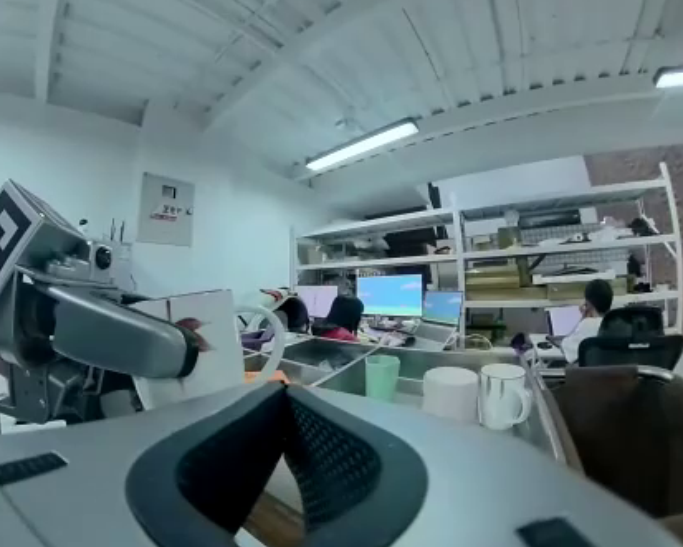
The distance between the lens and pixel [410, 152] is 2.90 m.
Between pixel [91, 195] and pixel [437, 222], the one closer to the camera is pixel [91, 195].
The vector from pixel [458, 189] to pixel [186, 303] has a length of 4.40 m.
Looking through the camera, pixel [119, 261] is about 1.10 m away.
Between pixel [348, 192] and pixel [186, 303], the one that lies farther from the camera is pixel [348, 192].
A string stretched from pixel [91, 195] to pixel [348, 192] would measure 2.97 m.
